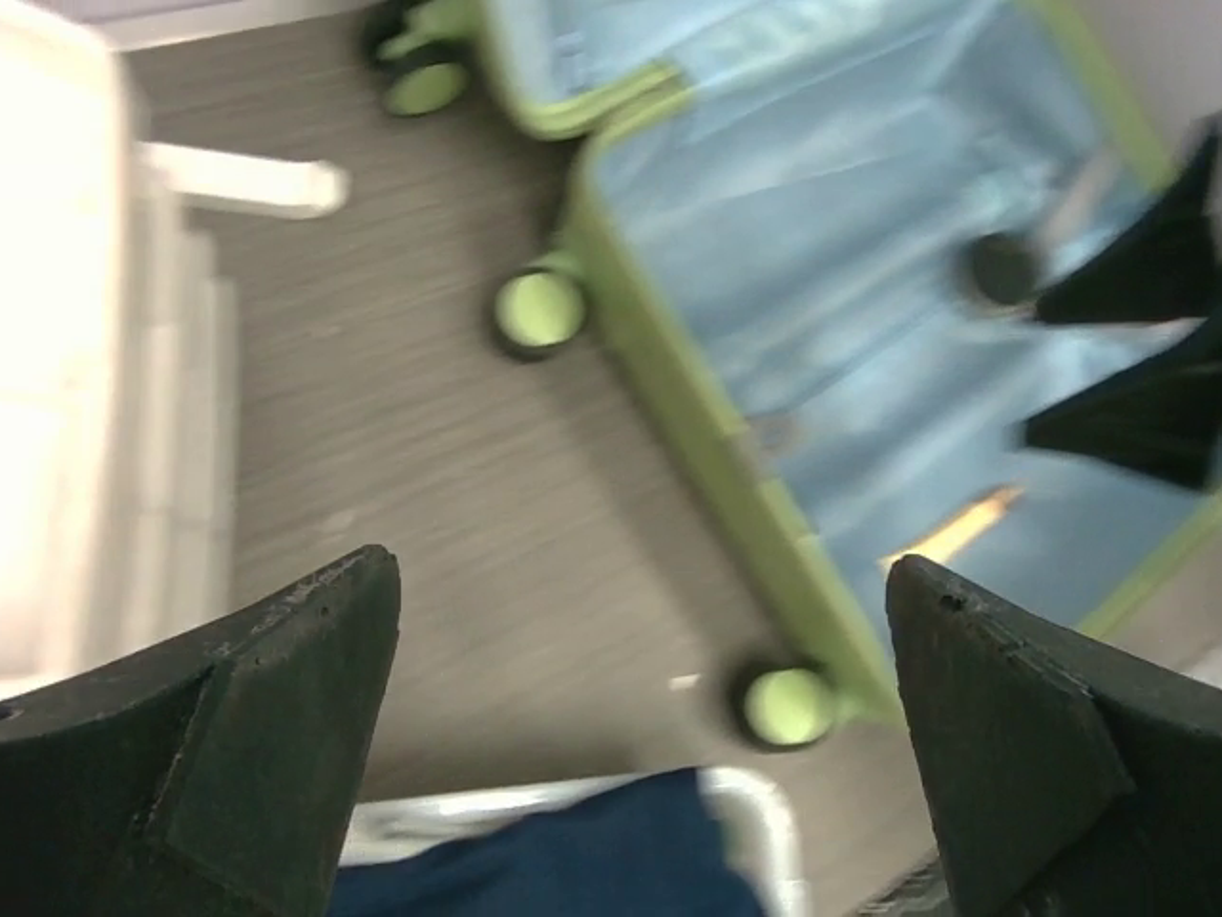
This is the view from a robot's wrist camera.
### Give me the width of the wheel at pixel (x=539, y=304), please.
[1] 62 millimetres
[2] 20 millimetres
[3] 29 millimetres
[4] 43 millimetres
1

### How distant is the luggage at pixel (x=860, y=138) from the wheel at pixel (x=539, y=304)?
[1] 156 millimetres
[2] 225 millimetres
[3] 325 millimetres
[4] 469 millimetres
3

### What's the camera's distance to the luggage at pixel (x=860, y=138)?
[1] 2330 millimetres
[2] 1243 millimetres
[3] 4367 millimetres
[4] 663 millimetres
4

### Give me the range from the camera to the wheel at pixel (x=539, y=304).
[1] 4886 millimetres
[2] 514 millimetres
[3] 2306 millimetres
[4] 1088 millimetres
2

